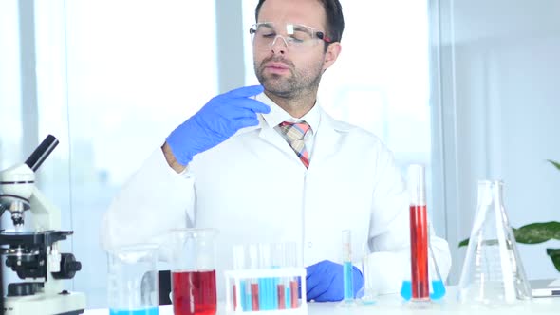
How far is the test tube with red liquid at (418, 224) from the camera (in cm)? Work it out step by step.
Edges: (417, 164), (421, 300)
Actual span ≈ 20.1 cm
Apparent span = sqrt((421 - 417)^2 + (300 - 164)^2) = 136 px
Focal length ≈ 1530 px
Distance from the camera = focal length * actual span / apparent span = 1530 * 20.1 / 136 = 226.1 cm
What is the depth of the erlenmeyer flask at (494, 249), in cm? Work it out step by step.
Edges: (494, 180), (494, 303)
Actual span ≈ 18.5 cm
Apparent span = 303 - 180 = 123 px
Distance from the camera = focal length * actual span / apparent span = 1530 * 18.5 / 123 = 230.1 cm
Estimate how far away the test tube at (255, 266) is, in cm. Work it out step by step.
Edges: (254, 245), (254, 311)
Actual span ≈ 9.5 cm
Apparent span = 311 - 245 = 66 px
Distance from the camera = focal length * actual span / apparent span = 1530 * 9.5 / 66 = 220.2 cm
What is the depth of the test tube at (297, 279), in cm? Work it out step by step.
Edges: (293, 241), (298, 307)
Actual span ≈ 9.5 cm
Apparent span = sqrt((298 - 293)^2 + (307 - 241)^2) = 66 px
Distance from the camera = focal length * actual span / apparent span = 1530 * 9.5 / 66 = 220.2 cm
